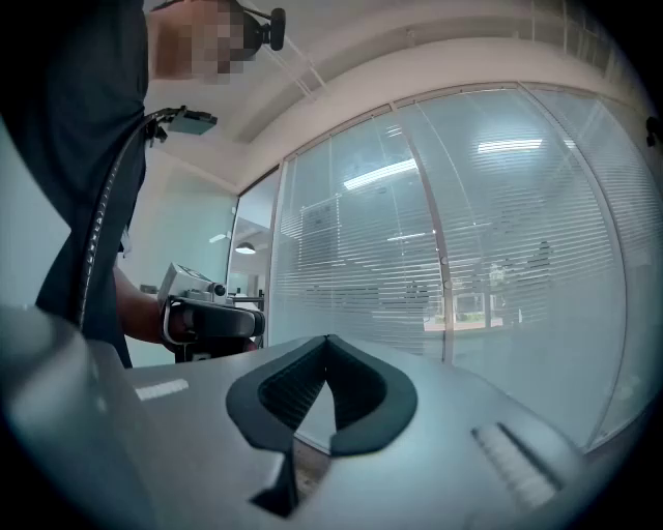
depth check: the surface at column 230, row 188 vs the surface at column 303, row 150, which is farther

the surface at column 230, row 188

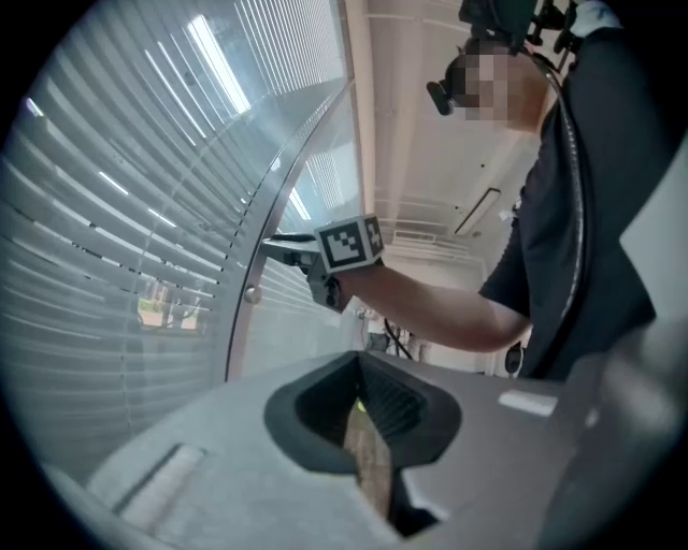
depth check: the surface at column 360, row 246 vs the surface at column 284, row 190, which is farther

the surface at column 284, row 190

